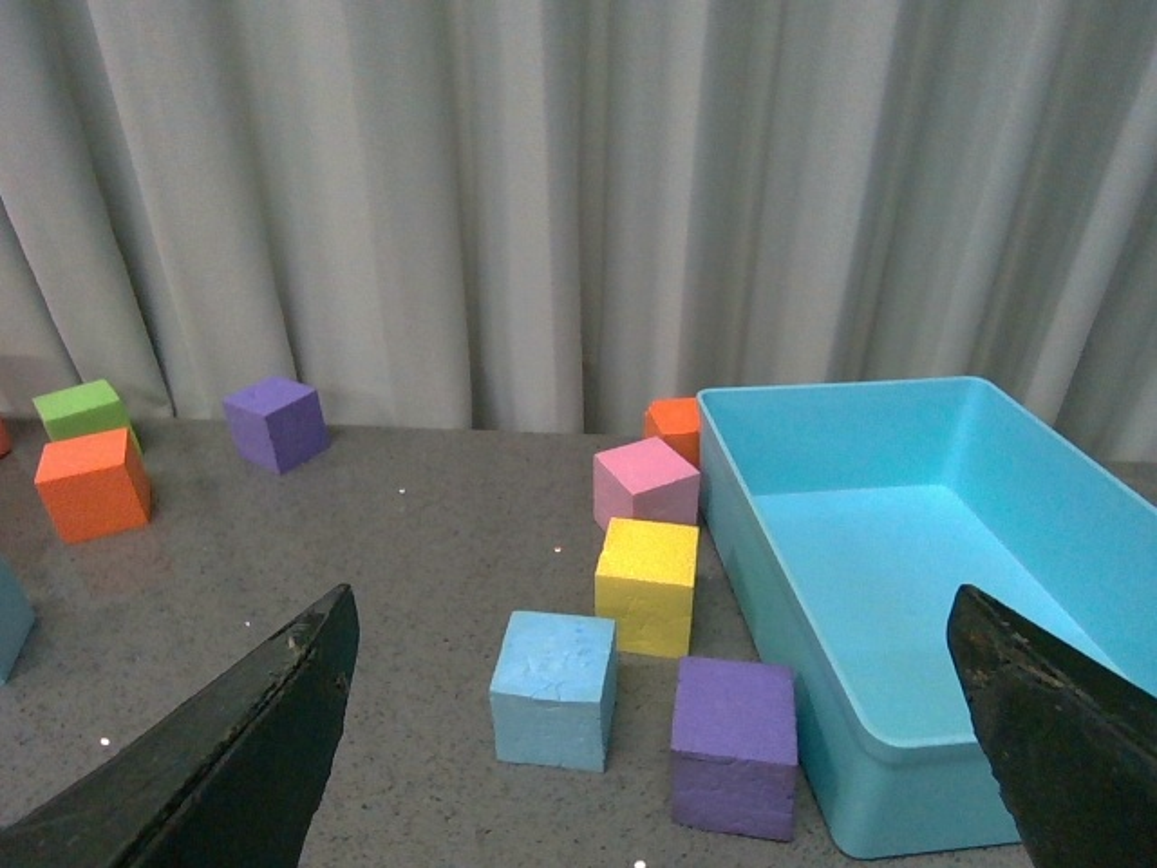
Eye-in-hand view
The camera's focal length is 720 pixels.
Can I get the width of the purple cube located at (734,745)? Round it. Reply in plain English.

Close to 6 cm.

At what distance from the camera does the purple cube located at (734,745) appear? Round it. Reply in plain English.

33 cm, roughly.

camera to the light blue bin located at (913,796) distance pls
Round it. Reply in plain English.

31 cm, roughly.

